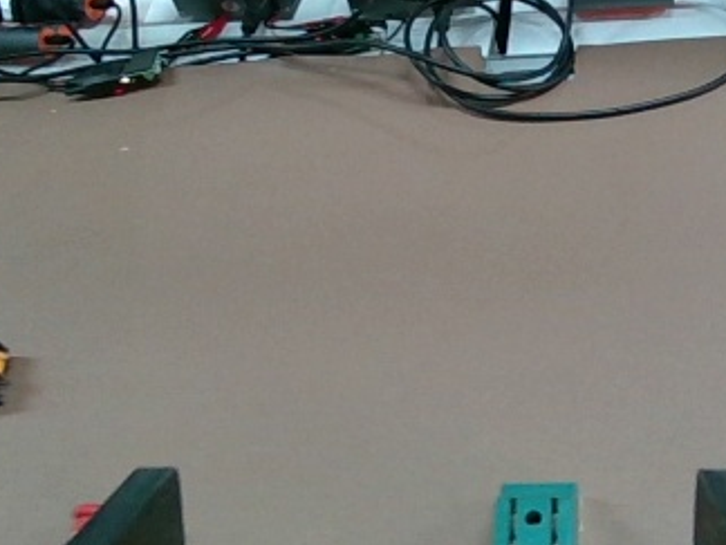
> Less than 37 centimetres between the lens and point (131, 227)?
No.
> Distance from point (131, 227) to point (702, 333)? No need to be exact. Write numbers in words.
Forty-five centimetres.
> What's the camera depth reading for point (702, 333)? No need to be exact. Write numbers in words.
Fifty-three centimetres.
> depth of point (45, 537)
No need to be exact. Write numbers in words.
Fifty-eight centimetres.
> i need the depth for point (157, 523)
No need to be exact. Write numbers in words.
Fifteen centimetres.
